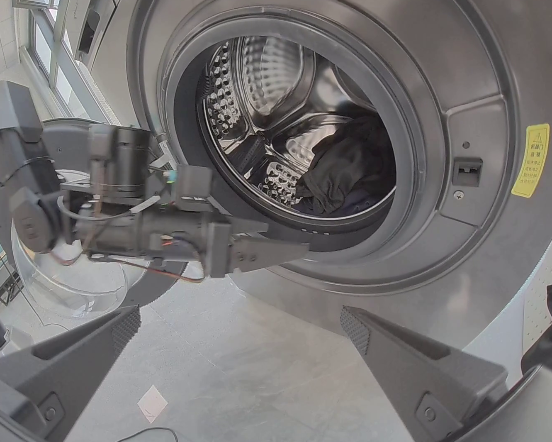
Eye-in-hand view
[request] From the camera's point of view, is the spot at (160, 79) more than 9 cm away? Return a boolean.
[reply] True
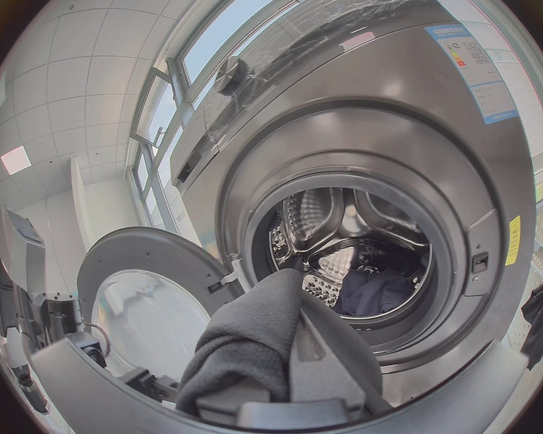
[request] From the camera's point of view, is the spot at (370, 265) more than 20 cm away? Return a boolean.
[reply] True
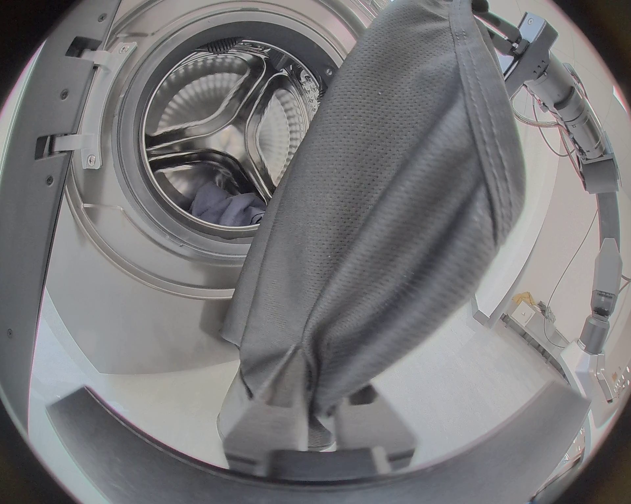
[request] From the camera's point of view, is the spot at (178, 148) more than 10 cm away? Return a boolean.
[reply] True
